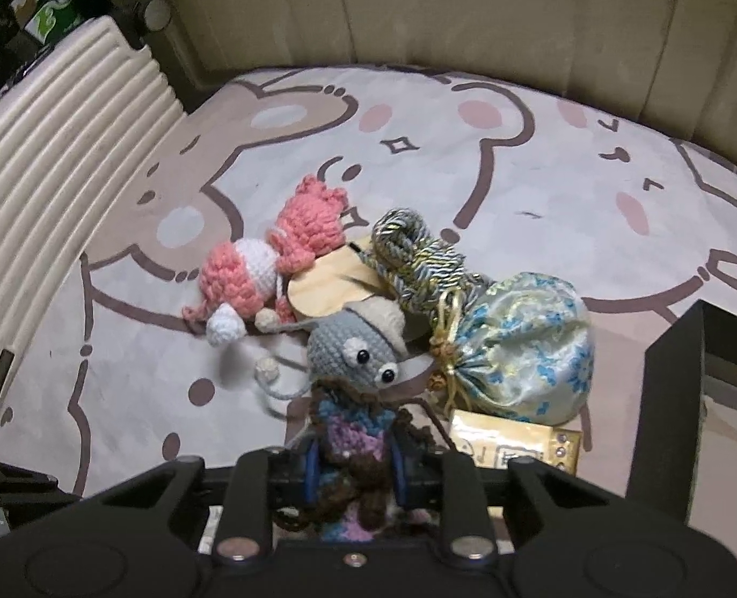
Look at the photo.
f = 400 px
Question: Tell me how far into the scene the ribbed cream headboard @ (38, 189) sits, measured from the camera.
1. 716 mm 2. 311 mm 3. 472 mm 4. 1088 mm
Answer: 2

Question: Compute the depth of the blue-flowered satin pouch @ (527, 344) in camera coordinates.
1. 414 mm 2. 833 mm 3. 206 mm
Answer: 3

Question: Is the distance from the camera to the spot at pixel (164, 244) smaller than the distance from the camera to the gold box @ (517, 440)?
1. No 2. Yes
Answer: 1

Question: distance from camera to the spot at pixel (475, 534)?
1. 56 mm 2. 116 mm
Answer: 1

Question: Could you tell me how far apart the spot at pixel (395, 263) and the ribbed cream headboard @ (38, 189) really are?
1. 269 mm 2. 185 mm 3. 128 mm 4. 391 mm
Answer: 4

